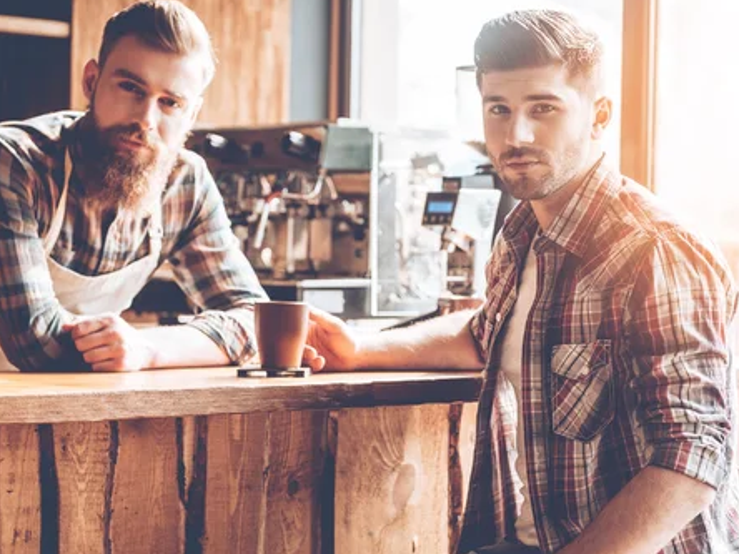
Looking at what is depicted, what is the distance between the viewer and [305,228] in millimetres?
4149

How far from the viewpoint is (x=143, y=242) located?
102 inches

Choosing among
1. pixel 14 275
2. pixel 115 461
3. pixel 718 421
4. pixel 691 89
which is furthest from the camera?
pixel 691 89

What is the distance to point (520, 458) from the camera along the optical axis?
1.83m

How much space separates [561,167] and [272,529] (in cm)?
74

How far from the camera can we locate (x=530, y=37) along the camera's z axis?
181cm

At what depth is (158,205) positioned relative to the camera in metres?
2.55

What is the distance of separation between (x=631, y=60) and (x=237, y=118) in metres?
1.98

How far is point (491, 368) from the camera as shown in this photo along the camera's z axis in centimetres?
191

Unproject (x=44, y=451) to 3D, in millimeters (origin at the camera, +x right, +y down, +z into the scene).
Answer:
(-468, 252, 1812)

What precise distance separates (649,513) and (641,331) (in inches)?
9.1

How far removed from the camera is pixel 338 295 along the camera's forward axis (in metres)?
3.95

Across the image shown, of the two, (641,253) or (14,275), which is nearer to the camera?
(641,253)

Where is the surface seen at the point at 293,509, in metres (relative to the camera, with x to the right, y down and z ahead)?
(-0.12, 0.38, 2.05)

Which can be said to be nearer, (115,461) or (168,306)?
(115,461)

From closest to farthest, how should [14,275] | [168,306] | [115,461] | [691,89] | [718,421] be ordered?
[718,421]
[115,461]
[14,275]
[691,89]
[168,306]

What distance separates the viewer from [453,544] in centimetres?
221

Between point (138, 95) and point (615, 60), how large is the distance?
66.3 inches

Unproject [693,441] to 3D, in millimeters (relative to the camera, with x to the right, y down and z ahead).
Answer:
(399, 203, 1532)

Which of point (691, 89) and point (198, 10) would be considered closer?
point (691, 89)

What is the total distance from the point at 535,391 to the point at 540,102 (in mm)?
420

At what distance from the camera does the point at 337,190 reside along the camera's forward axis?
4.06 meters

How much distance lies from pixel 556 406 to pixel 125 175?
1.07 m
